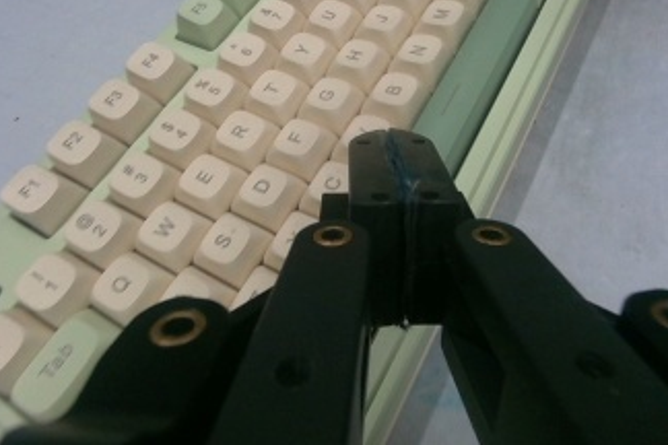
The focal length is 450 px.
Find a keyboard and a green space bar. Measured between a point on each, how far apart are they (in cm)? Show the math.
Keyboard: at (236, 106), depth ≈ 14.9 cm
Green space bar: at (479, 64), depth ≈ 14.3 cm
Difference in the image plane ≈ 8.1 cm
Depth difference = 14.9 - 14.3 = 0.6 cm
Distance = √(difference in the image plane² + depth difference²) = √(8.1² + 0.6²) = 8.1 cm
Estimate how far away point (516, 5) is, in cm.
15.3
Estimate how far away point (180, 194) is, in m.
0.134
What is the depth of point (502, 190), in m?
0.144
